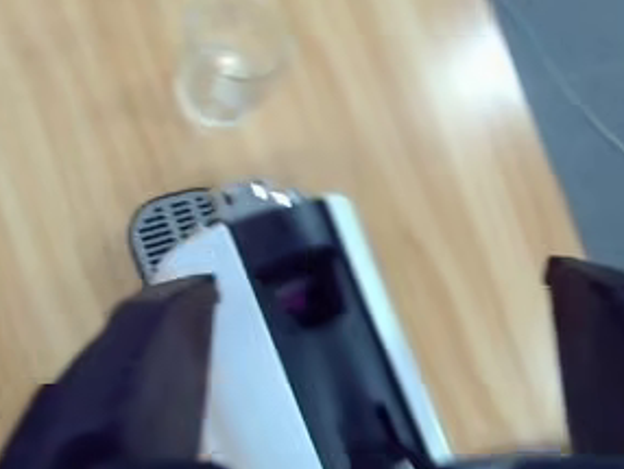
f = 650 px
Depth to the machine at (284,345), please.

28.6 centimeters

What's the depth to the spot at pixel (570,114)?

164.1 centimeters

Say the depth of the spot at pixel (537,313).

59.2 centimeters

How much more depth does the spot at pixel (518,14) have than the spot at pixel (247,448)?

138.0 centimeters

